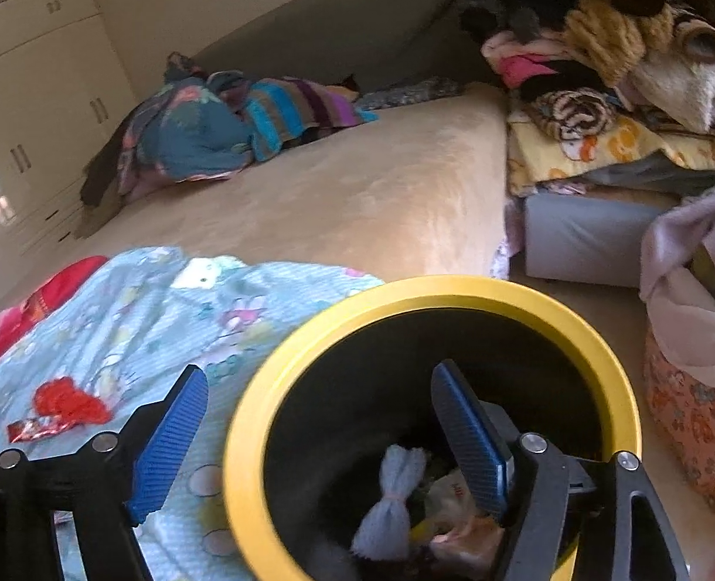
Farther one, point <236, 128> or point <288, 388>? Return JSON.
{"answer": "point <236, 128>"}
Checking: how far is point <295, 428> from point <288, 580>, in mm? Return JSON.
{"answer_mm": 134}
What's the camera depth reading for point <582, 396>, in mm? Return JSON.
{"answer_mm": 211}
